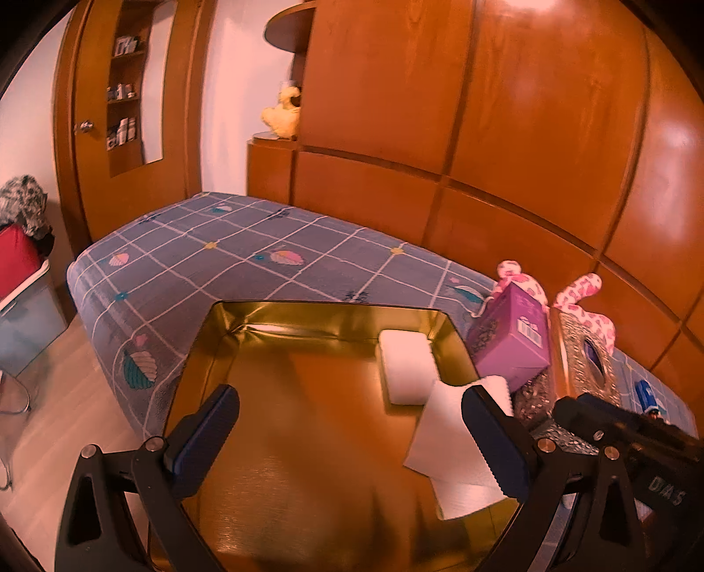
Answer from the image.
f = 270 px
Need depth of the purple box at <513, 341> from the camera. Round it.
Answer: I'd estimate 9 inches.
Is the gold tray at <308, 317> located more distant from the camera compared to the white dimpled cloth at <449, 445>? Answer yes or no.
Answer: yes
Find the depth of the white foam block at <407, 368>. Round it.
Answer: Somewhere near 11 inches.
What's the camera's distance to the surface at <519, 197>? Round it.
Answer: It's about 17 inches away.
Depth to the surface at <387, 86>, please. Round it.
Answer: 17 inches or so.
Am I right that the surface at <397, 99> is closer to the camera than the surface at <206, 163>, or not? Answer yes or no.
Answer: yes
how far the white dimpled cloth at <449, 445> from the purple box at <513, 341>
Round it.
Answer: Just about 4 inches.
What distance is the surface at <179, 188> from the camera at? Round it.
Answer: 58 inches or so.
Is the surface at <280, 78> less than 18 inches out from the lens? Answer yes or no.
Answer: no
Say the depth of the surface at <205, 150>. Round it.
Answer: It's about 57 inches away.
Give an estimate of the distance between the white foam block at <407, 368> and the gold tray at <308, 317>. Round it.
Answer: I'd say 5 inches.
